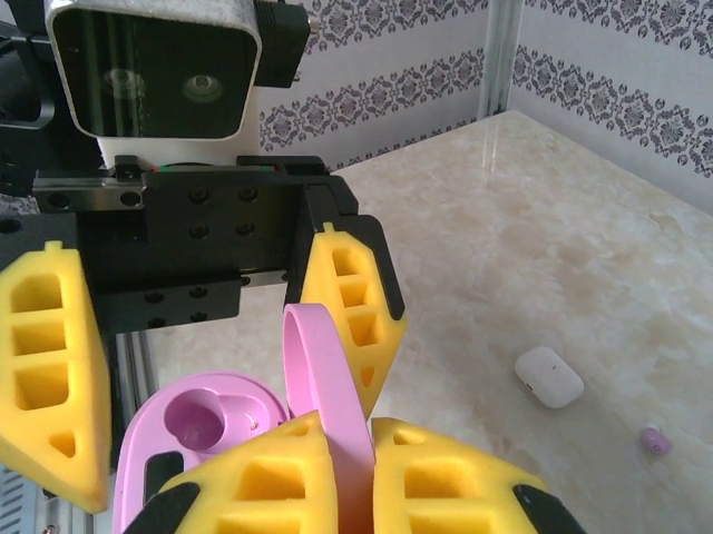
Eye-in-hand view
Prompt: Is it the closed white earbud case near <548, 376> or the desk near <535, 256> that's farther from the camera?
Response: The desk, it's more distant.

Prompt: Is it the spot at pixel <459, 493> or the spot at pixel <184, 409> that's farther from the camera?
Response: The spot at pixel <184, 409>, it's more distant.

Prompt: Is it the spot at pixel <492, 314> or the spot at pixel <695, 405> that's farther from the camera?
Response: The spot at pixel <492, 314>, it's more distant.

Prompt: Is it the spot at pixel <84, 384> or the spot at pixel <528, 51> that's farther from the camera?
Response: The spot at pixel <528, 51>, it's more distant.

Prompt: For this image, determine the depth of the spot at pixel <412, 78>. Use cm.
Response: Roughly 77.1 centimetres.

